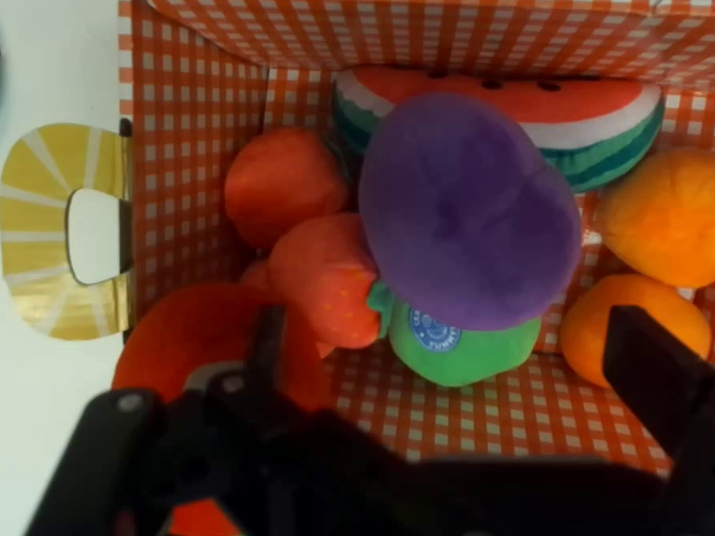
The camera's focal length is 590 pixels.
<question>I need the width of the purple plum toy.</question>
<answer>3.1 inches</answer>
<question>Which is nearer in depth, the watermelon slice at (x=589, y=120) or the purple plum toy?</question>
<answer>the purple plum toy</answer>
<question>Distance, the red-checked basket at (x=239, y=44) to the purple plum toy at (x=467, y=205)?</question>
<answer>4.6 inches</answer>
